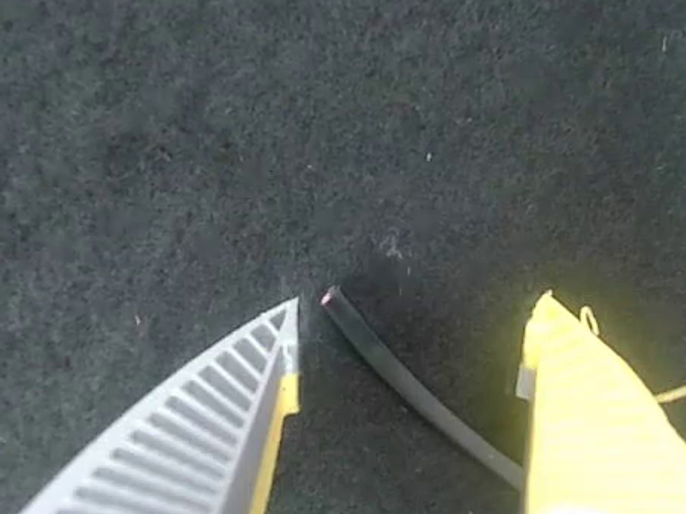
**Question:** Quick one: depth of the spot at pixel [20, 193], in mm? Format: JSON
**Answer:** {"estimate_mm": 129}

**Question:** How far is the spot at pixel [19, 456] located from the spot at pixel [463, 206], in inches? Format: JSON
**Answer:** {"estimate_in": 3.8}

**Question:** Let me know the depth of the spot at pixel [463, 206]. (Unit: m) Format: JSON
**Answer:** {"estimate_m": 0.136}

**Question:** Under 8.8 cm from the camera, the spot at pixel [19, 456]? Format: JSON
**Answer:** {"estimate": false}

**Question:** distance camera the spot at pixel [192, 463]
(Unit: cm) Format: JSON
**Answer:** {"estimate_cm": 8.6}

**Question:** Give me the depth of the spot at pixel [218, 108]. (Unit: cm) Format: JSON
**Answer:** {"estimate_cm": 12.9}

